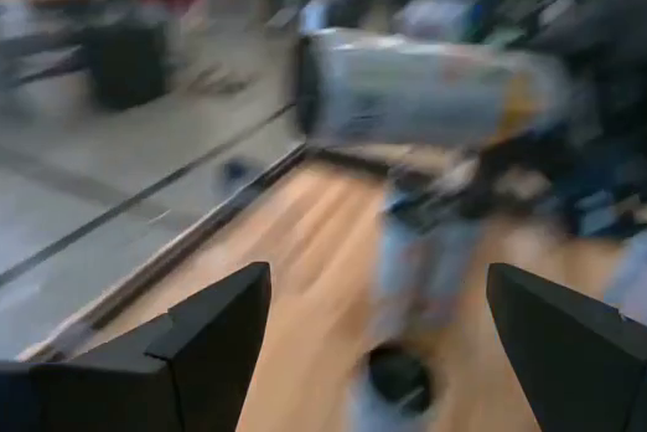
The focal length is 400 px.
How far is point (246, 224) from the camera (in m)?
0.645
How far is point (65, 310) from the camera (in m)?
1.552
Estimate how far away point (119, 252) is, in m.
1.854
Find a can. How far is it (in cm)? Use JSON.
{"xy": [391, 406], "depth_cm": 24.5}
